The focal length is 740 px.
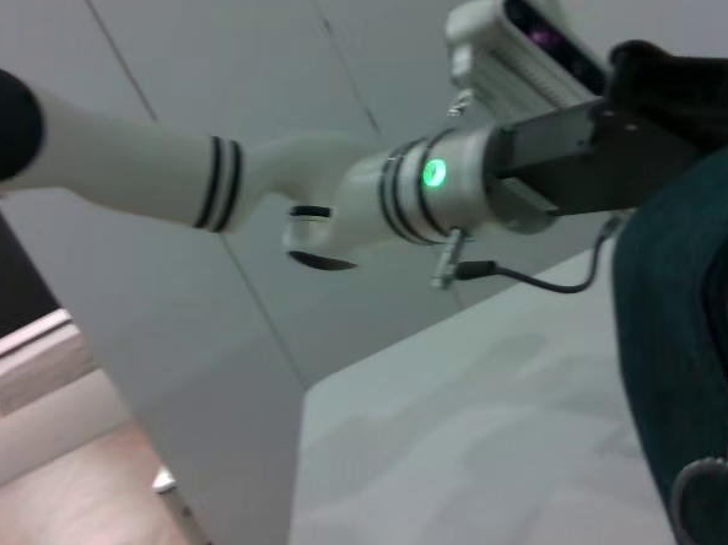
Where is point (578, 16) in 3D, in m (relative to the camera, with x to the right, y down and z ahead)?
(0.344, -0.411, 1.197)

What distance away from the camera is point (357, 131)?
52.71 inches

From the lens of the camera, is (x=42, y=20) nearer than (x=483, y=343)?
No

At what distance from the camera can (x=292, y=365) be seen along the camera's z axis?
4.659ft

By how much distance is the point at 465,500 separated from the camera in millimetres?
440

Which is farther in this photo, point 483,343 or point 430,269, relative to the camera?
point 430,269

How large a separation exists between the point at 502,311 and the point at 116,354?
36.68 inches

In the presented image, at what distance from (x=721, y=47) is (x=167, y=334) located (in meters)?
1.020

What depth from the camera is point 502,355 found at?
59.6cm

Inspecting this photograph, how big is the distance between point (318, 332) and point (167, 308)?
0.926 ft

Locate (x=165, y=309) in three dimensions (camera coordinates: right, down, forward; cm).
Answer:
(-36.8, 7.0, 138.7)

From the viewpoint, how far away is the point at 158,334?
139.7 cm

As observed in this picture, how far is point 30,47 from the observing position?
51.07 inches

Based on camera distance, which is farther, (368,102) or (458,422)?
(368,102)

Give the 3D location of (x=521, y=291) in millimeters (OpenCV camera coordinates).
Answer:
(154, 19, 725)

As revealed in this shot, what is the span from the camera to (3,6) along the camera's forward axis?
128.2cm

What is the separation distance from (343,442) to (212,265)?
2.765 ft

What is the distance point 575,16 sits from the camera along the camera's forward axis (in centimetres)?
121.5

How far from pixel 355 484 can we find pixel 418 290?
899 millimetres

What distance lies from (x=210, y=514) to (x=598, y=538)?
1.246 m

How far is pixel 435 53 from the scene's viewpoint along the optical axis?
1307 millimetres
